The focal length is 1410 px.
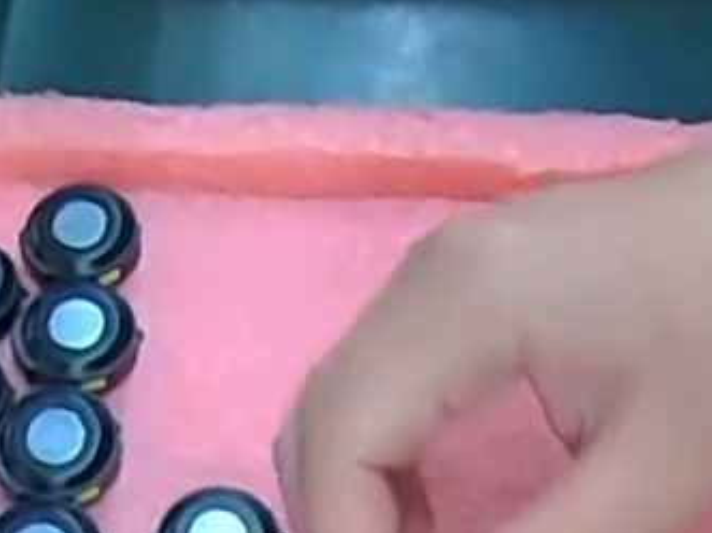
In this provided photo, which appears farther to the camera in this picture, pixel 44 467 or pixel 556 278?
pixel 44 467

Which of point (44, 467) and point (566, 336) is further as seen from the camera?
point (44, 467)

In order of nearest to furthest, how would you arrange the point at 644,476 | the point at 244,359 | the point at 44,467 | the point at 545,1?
the point at 644,476, the point at 44,467, the point at 244,359, the point at 545,1

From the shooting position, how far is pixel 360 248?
384 mm

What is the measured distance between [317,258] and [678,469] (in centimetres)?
15.8

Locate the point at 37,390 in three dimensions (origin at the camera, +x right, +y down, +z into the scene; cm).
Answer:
(-7.9, 3.1, 34.6)

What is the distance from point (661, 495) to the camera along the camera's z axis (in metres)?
0.24

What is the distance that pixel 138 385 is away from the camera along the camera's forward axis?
14.11 inches

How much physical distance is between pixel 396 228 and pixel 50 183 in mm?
96

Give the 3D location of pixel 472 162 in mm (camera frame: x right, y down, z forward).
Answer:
(31, -28, 385)

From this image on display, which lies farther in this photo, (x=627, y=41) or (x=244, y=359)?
(x=627, y=41)

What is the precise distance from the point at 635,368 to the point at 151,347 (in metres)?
0.16

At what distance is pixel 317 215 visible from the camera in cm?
39.0

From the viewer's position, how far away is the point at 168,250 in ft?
1.26

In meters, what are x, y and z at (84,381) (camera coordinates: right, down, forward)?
(-0.067, 0.028, 0.346)

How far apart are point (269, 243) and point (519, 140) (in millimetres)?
73

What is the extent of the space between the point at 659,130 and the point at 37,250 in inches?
6.69

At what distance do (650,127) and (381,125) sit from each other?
0.07m

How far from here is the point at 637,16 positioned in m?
0.47

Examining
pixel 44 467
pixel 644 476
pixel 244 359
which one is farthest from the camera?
pixel 244 359

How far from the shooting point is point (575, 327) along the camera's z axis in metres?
0.24

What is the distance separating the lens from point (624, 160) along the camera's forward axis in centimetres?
38.6

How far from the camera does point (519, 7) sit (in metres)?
0.47
